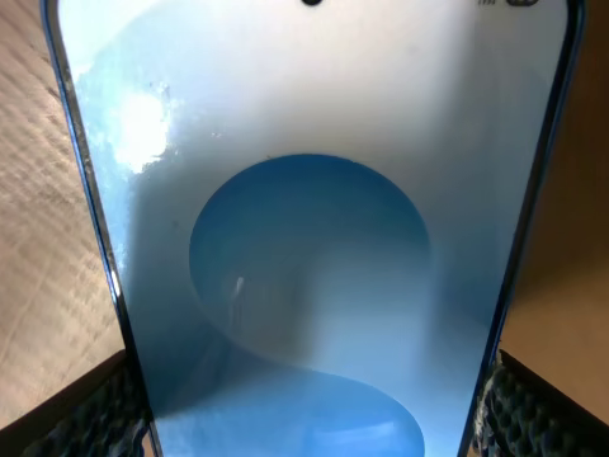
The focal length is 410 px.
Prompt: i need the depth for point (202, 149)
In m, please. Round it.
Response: 0.07 meters from the camera.

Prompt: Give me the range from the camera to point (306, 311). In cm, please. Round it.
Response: It's about 8 centimeters away.

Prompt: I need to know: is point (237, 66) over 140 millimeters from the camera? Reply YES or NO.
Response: NO

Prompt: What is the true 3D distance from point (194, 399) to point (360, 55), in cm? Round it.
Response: About 8 centimeters, straight-line.

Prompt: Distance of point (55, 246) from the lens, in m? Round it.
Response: 0.10 meters, roughly.

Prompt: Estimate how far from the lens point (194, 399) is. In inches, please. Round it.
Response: About 3 inches from the camera.

